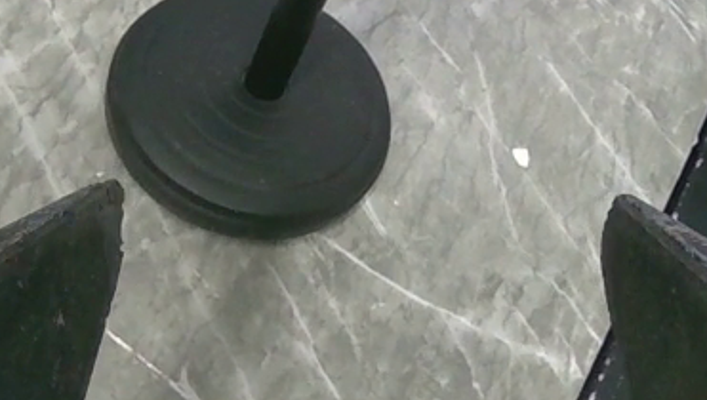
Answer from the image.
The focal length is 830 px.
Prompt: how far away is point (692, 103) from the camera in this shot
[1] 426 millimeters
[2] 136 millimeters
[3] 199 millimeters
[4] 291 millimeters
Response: [1]

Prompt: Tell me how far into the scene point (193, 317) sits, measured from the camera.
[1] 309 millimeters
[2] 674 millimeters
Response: [1]

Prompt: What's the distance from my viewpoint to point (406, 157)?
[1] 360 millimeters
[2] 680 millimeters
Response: [1]

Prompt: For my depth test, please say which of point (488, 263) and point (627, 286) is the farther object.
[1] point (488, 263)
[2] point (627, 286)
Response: [1]

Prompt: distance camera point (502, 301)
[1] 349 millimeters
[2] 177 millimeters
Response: [1]

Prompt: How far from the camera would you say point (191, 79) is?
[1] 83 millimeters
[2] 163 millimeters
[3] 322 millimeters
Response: [3]

